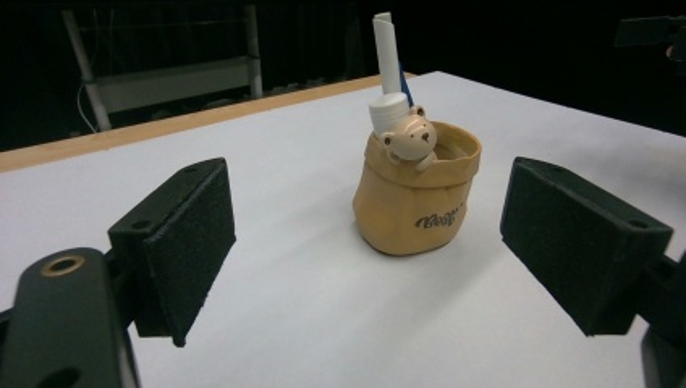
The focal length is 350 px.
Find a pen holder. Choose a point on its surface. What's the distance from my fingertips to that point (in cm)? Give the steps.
Where the fingertips would meet: pixel (358, 179), depth ≈ 10.8 cm
Pen holder: pixel (408, 201), depth ≈ 23.0 cm
Forward = object depth - fingertip depth = 23.0 - 10.8 = 12.2 cm
Right of the fingertips ≈ 3.8 cm
Down from the fingertips ≈ 0.9 cm
Distance = sqrt(forward^2 + right^2 + down^2) = sqrt(12.2^2 + 3.8^2 + 0.9^2) = 12.8 cm
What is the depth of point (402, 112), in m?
0.224
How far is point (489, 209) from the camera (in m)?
0.316
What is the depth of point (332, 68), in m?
2.732
